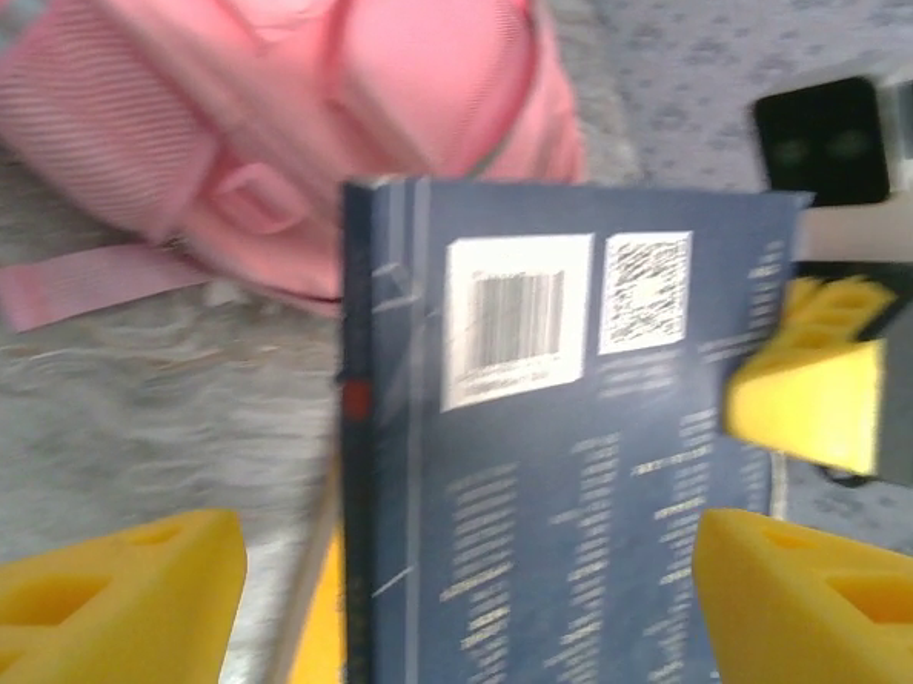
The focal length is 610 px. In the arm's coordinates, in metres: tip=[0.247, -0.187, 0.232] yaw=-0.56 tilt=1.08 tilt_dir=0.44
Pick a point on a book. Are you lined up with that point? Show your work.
Book: pixel (575, 471)
Spot straight below the gripper: (408, 544)
Offset right in the picture ≈ 0.038 m
Offset up in the picture ≈ 0.015 m
Picture right, in the arm's axes = (cos(yaw), sin(yaw)) = (cos(-0.56), sin(-0.56)) = (0.847, -0.531)
Picture up, in the arm's axes = (-sin(yaw), cos(yaw)) = (0.531, 0.847)
Move = offset right * picture right + offset up * picture up = 0.038 * (0.847, -0.531) + 0.015 * (0.531, 0.847) = (0.040, -0.007) m
Goal = tip + move = (0.247, -0.187) + (0.040, -0.007) = (0.287, -0.194) m
Length of the move = sqrt(0.040^2 + (-0.007)^2) = 0.041 m
Lined up (within 0.02 m)? 0.041 >= 0.02, so no
